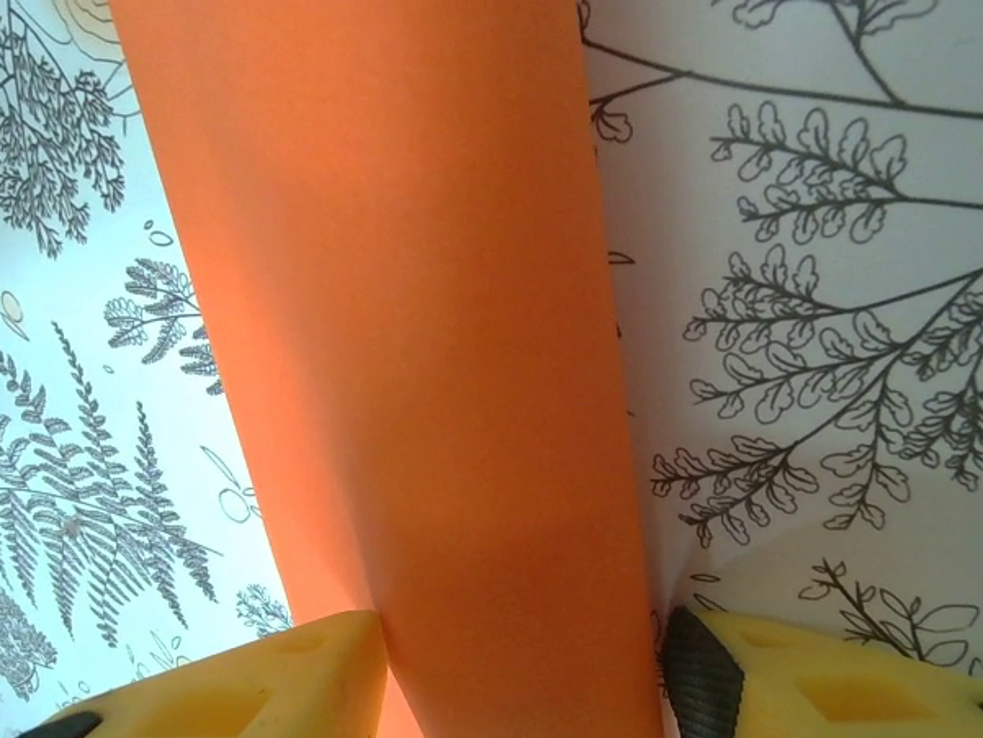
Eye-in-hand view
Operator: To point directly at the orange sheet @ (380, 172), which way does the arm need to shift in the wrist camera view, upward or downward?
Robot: up
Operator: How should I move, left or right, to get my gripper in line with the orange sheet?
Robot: left
